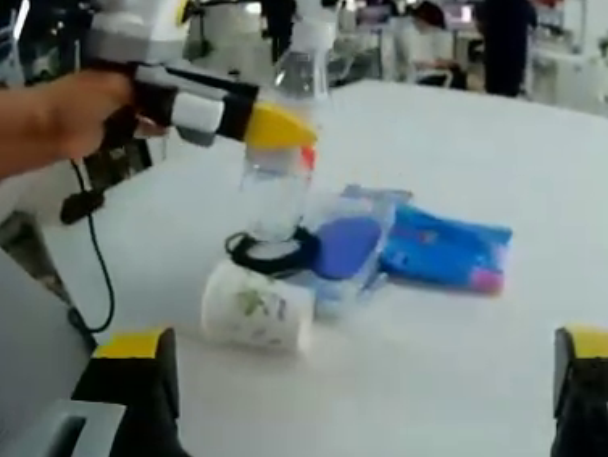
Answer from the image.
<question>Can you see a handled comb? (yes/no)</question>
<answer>no</answer>
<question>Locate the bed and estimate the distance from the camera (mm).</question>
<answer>There isn't a bed in this view.</answer>
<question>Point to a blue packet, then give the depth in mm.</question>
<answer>[444, 252], 330 mm</answer>
